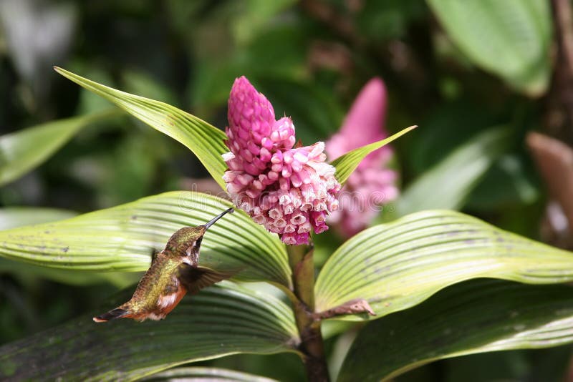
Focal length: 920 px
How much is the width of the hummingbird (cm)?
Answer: 2.0
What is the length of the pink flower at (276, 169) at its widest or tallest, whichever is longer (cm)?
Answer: 7.0
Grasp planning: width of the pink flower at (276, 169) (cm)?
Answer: 4.5
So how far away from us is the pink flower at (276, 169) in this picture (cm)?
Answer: 38.7
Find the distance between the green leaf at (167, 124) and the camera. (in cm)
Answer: 40.0
